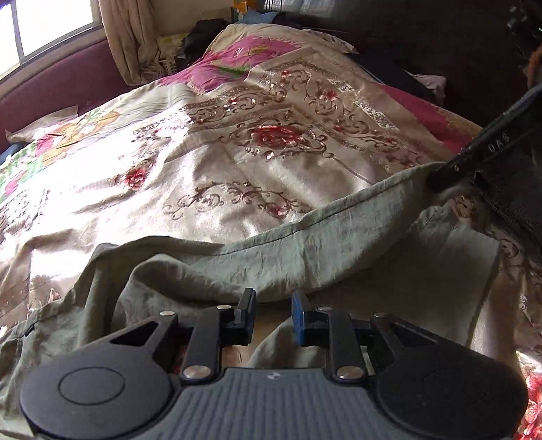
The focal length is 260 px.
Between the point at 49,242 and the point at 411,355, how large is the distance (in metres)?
0.45

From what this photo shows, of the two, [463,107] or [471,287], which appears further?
[463,107]

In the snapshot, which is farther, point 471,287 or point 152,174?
point 152,174

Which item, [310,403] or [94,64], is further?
[94,64]

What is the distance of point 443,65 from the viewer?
0.51 metres

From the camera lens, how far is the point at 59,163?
1.546ft

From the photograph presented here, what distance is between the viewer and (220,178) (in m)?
0.39

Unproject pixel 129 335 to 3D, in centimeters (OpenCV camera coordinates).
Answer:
(-4.9, 4.0, 7.5)

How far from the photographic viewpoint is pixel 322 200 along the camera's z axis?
13.69 inches

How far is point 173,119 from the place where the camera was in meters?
0.52

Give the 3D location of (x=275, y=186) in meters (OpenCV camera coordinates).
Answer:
(0.006, -0.048, 0.378)

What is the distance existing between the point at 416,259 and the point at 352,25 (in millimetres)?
845

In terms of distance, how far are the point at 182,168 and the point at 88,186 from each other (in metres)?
0.19

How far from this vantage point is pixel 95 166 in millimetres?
437

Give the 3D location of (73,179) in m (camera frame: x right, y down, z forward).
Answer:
(-0.400, -0.089, 0.413)

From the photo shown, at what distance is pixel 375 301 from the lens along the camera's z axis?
0.747 ft

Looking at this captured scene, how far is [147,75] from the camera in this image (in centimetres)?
150.5

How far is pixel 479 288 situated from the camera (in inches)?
8.58

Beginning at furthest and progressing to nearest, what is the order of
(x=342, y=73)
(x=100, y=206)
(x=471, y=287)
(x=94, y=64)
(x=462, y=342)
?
(x=94, y=64) → (x=342, y=73) → (x=100, y=206) → (x=471, y=287) → (x=462, y=342)

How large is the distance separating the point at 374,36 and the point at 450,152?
1.749 feet

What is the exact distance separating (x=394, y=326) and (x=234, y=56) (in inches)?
31.30

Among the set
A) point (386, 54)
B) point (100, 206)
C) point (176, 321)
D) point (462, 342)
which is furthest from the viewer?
point (386, 54)

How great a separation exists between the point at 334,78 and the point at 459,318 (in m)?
0.52
